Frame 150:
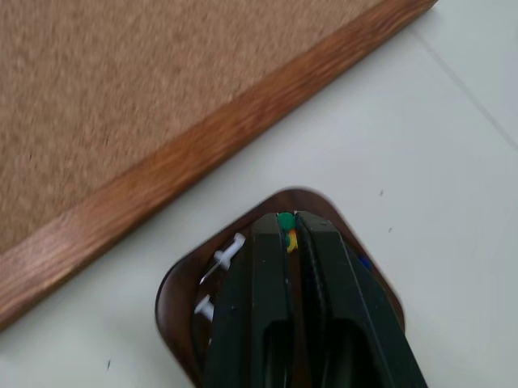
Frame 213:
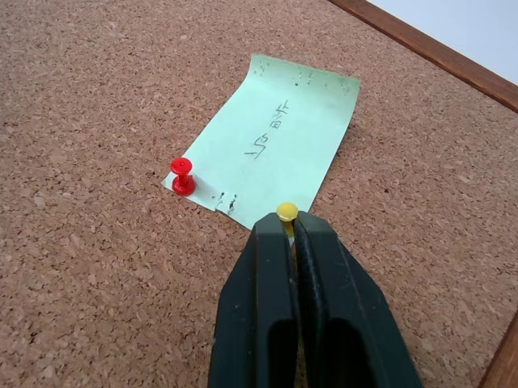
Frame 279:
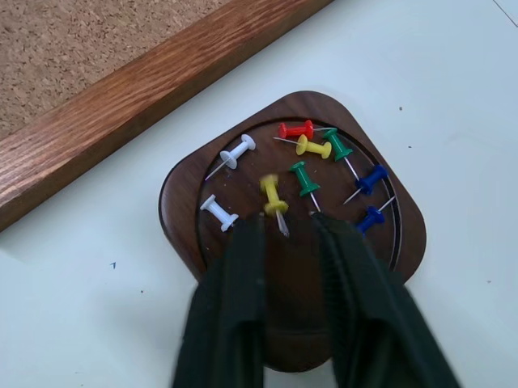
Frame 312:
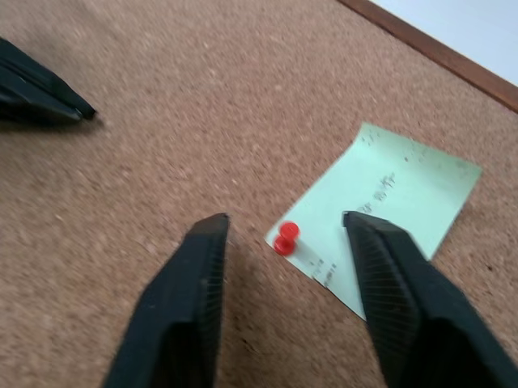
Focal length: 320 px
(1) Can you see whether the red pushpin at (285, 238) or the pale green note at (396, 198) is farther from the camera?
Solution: pale green note
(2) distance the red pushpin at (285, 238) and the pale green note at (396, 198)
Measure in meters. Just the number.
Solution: 0.056
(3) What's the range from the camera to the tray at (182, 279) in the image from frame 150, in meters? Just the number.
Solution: 0.113
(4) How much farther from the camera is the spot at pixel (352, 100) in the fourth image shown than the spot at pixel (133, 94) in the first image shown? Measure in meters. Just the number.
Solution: 0.035
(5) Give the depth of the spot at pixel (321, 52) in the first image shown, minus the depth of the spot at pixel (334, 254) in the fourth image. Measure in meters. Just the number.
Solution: 0.045
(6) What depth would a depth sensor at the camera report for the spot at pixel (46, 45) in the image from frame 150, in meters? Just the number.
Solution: 0.124
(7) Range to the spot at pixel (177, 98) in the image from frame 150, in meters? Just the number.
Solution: 0.134
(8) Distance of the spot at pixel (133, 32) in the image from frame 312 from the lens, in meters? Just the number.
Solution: 0.186
